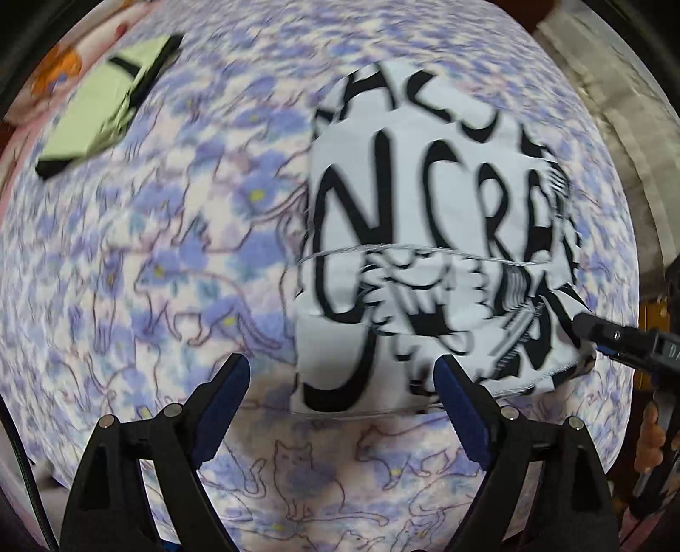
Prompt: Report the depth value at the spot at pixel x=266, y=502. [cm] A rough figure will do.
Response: 20 centimetres, roughly.

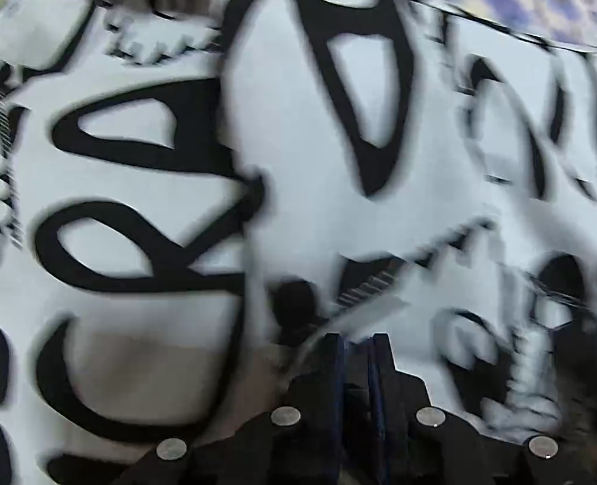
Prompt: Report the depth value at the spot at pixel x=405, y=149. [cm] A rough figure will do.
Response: 15 centimetres, roughly.

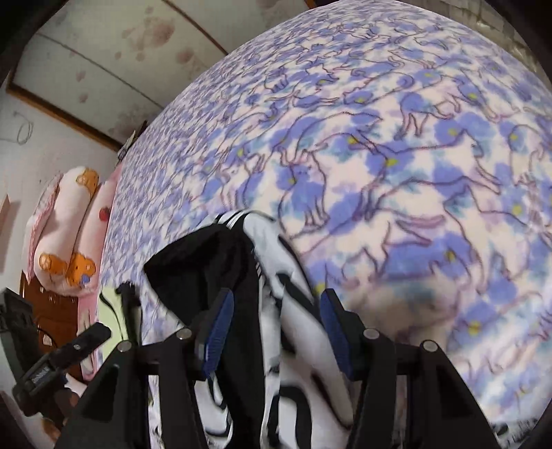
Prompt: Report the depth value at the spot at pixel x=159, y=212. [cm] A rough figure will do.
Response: 45 centimetres, roughly.

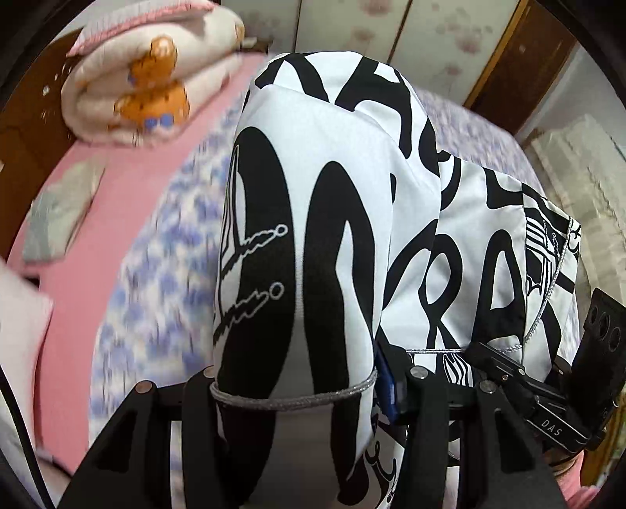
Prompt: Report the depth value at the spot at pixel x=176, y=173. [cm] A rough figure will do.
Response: 46 centimetres, roughly.

